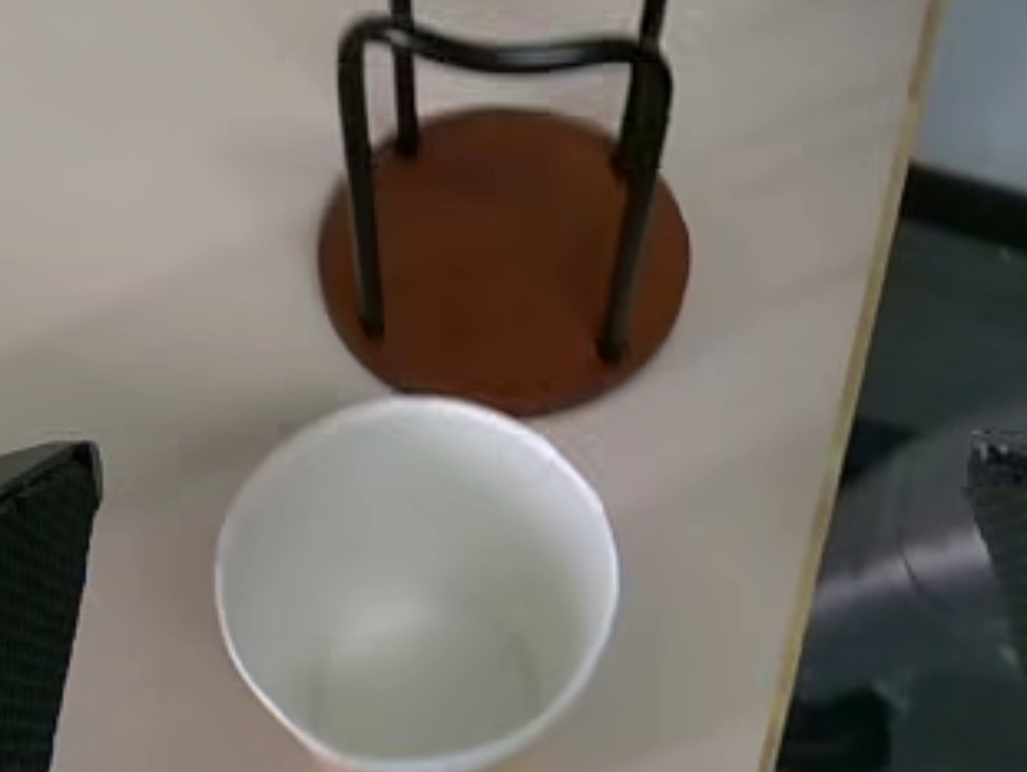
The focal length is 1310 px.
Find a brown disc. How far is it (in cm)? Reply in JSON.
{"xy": [498, 223], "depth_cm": 38.2}
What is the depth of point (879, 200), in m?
0.388
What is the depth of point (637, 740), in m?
0.313
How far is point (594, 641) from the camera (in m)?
0.235
